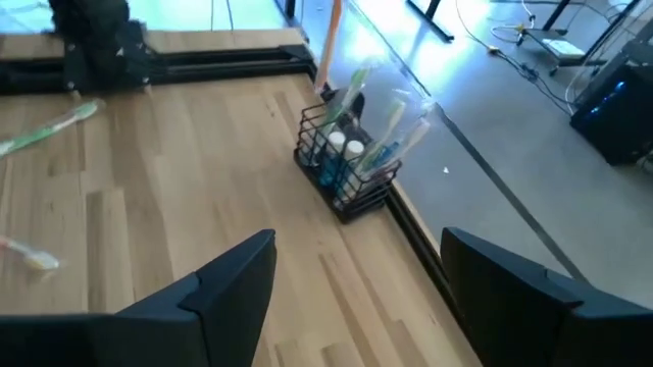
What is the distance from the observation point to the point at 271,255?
0.100m

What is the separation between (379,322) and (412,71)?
7.816ft

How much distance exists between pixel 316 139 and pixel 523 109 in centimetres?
252.5

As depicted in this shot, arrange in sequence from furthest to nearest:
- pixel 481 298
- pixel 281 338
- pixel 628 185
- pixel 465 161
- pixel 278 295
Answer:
pixel 628 185 > pixel 465 161 > pixel 278 295 > pixel 281 338 > pixel 481 298

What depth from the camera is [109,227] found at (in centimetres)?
41.8

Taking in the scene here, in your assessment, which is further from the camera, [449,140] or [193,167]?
[449,140]

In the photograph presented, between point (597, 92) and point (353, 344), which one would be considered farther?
point (597, 92)

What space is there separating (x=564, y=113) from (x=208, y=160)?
2.902 metres

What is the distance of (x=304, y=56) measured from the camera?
0.721 meters

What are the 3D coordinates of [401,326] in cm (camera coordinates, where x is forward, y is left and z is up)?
(41.7, -8.7, -18.2)

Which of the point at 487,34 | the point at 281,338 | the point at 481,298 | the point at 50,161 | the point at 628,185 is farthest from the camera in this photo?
the point at 487,34

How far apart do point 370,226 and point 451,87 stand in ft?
7.510

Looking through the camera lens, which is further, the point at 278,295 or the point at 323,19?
the point at 323,19

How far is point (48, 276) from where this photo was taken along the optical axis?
14.53 inches

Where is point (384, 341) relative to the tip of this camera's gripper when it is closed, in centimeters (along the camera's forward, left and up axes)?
(29.3, -5.2, -17.5)

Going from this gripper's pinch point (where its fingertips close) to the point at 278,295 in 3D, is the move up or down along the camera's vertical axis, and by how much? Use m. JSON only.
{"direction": "down", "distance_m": 0.121}

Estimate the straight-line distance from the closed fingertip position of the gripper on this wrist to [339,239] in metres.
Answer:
0.373

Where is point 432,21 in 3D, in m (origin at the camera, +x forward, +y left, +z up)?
(3.091, -0.936, 1.519)

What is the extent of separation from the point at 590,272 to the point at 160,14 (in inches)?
117.53

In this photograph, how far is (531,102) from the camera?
2.566 m

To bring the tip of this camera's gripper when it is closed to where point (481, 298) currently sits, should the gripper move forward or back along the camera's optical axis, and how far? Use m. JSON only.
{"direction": "back", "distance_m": 0.026}

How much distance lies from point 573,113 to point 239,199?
9.308ft

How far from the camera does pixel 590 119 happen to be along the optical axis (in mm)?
2348

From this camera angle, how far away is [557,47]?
9.626 ft

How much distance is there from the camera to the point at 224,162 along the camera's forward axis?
52.1 cm

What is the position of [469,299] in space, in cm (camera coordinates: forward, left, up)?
(8.9, -3.7, -3.1)

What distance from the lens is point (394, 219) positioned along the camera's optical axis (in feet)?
1.704
